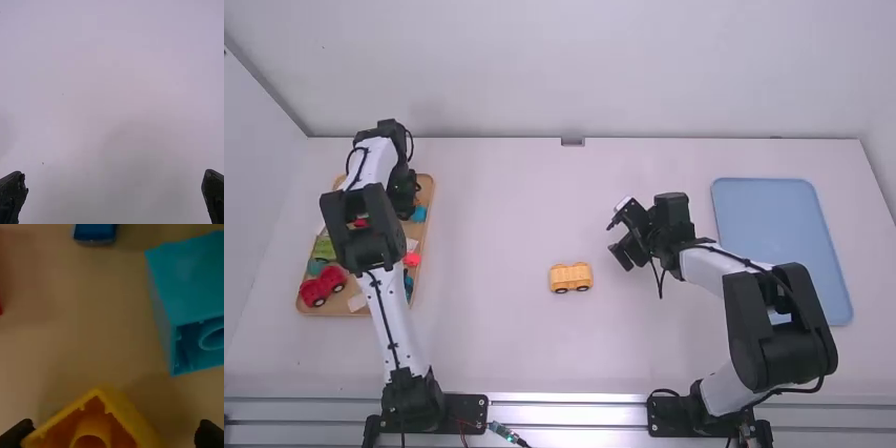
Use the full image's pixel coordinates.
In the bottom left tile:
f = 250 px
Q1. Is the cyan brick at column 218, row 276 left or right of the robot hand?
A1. right

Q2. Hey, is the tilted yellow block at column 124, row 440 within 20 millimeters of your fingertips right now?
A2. yes

